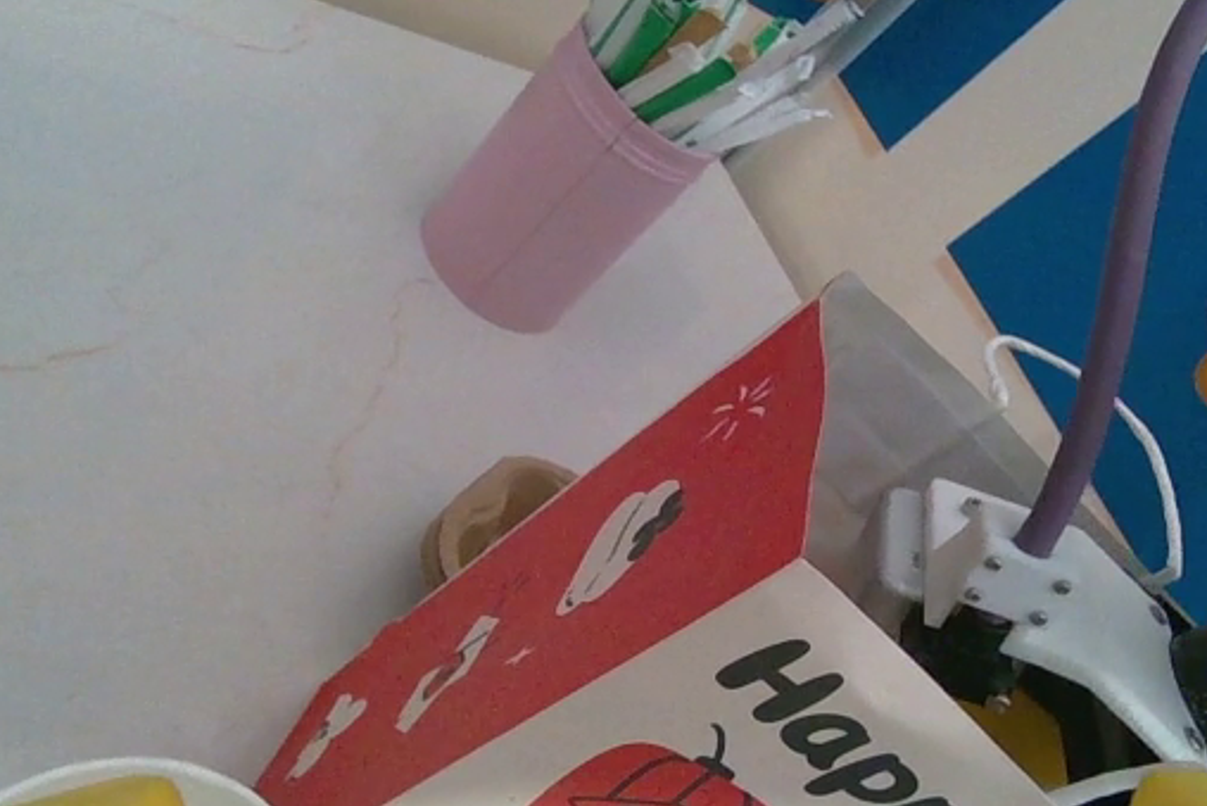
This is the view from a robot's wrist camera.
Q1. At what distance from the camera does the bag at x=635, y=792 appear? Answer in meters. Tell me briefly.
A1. The estimated depth of the bag at x=635, y=792 from the camera is 0.185 meters.

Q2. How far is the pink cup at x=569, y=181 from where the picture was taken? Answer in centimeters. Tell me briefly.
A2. The range from the camera to the pink cup at x=569, y=181 is 49.0 centimeters.

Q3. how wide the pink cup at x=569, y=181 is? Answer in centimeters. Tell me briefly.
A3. Measured across, the pink cup at x=569, y=181 comes to 9.6 centimeters.

